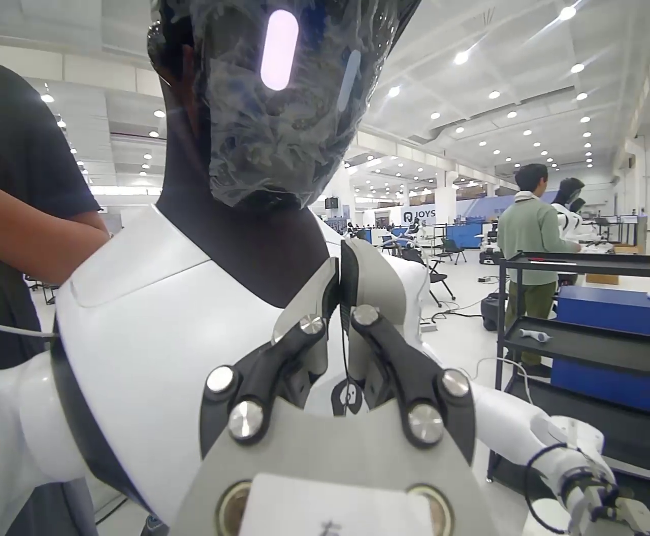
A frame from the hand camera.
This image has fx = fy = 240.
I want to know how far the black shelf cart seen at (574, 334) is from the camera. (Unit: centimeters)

around 104cm

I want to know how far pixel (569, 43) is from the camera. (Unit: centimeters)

around 312cm

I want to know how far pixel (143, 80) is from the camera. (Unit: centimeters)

around 331cm

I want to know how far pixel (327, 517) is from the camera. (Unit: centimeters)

around 4cm

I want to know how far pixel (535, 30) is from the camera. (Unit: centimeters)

around 300cm

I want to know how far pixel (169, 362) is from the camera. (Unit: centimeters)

around 14cm

